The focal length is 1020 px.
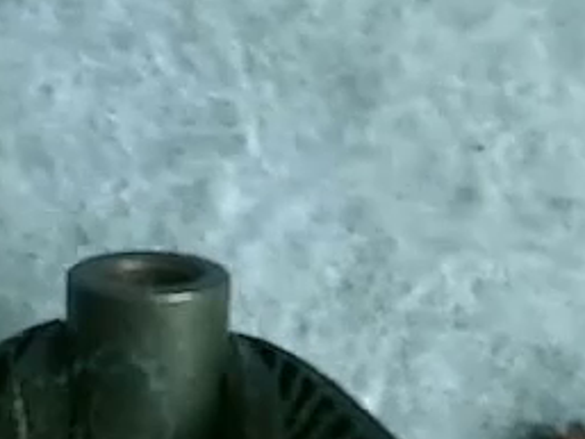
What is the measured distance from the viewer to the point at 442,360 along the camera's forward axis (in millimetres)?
151

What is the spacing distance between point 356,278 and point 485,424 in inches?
1.22

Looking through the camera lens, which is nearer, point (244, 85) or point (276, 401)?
point (276, 401)

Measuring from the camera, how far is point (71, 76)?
0.427ft

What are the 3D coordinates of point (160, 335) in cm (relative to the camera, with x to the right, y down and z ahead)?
(-1.4, 1.2, 10.6)

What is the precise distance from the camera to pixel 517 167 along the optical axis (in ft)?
0.47

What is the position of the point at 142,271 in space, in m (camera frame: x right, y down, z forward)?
(-0.017, 0.006, 0.116)

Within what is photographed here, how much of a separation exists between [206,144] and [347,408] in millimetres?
43

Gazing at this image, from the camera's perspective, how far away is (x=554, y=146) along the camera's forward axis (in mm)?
143

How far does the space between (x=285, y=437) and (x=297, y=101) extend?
0.05 meters

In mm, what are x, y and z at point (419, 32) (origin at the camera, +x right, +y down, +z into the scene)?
(17, -25, 135)

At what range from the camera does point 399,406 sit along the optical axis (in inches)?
6.02

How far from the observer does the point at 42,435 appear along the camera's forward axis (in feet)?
0.37

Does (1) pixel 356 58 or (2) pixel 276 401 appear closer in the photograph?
(2) pixel 276 401

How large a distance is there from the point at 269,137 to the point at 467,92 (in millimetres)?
27

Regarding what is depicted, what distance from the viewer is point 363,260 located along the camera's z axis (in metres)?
0.14

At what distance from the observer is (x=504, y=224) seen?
14.6cm

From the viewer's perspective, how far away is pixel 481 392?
15.4 centimetres

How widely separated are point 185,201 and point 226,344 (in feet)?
0.09
